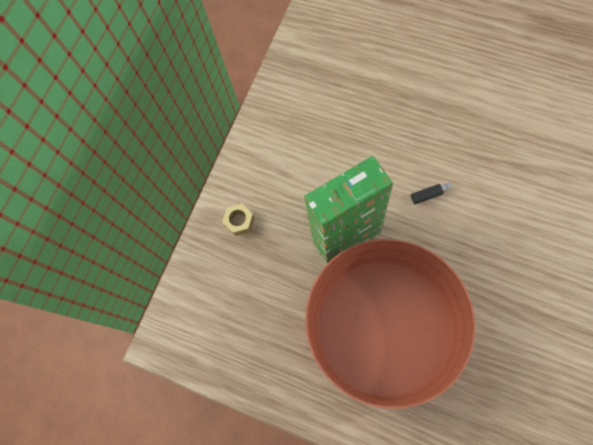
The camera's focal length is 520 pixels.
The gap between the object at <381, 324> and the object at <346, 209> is 10 mm.
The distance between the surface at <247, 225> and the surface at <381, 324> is 190 mm.
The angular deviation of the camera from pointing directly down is 18°.
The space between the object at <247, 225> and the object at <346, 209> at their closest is 76 mm.
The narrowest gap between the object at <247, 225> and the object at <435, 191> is 189 mm.
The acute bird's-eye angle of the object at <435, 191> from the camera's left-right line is 19°.
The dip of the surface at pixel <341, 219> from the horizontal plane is 89°.
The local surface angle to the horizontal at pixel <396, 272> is 0°.
